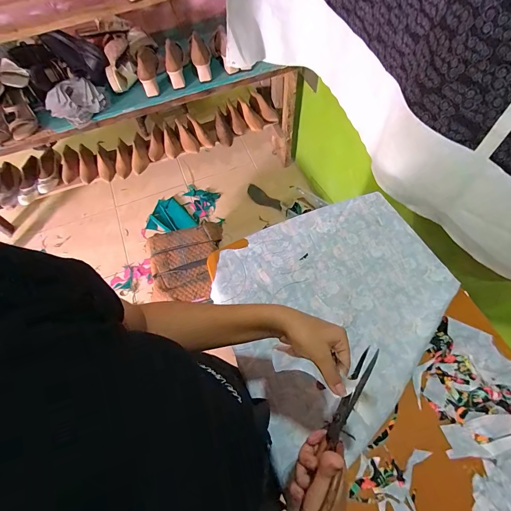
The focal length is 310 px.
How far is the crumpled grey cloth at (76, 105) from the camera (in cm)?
107.5
